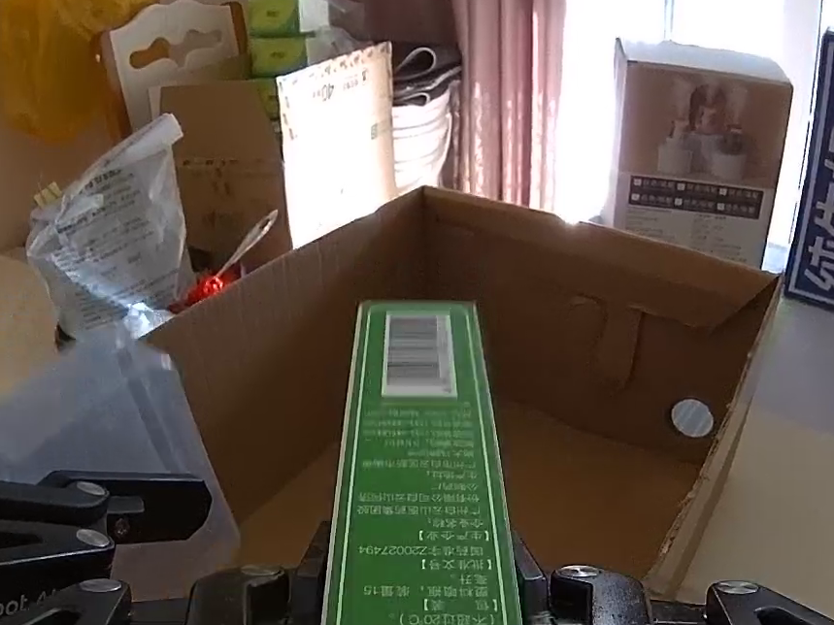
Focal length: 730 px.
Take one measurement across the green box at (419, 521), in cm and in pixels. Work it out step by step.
Real size ≈ 2.6 cm
Edges: (332, 521), (508, 521)
Size in pixels = 508 - 332 = 176 px
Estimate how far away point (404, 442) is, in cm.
12.1
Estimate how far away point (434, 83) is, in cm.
139.1
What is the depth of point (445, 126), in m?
1.516
